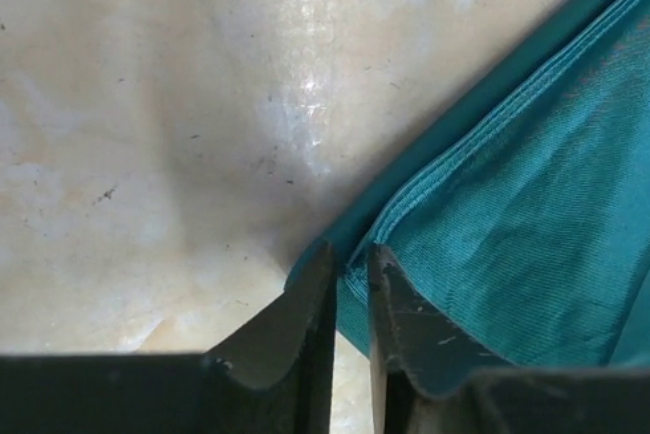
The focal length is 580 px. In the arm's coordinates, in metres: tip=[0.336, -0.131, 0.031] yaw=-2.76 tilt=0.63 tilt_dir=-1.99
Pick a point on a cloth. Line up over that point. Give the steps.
Cloth: at (606, 190)
Going straight down, the gripper lands at: (325, 229)
Offset right in the image: about 0.113 m
Offset up in the image: about -0.011 m, after correcting for the viewing angle (in raw pixels, the point is above the landing spot)
Image right, in the arm's axes = (cos(yaw), sin(yaw)) = (cos(-2.76), sin(-2.76)) = (-0.928, -0.372)
Image up, in the arm's axes = (-sin(yaw), cos(yaw)) = (0.372, -0.928)
Move = offset right * image right + offset up * image up = 0.113 * (-0.928, -0.372) + (-0.011) * (0.372, -0.928) = (-0.109, -0.032) m
Target = tip + move = (0.336, -0.131) + (-0.109, -0.032) = (0.227, -0.163) m
Length of the move = sqrt((-0.109)^2 + (-0.032)^2) = 0.114 m
Lined up to begin with (within 0.02 m)? 0.114 >= 0.02, so no
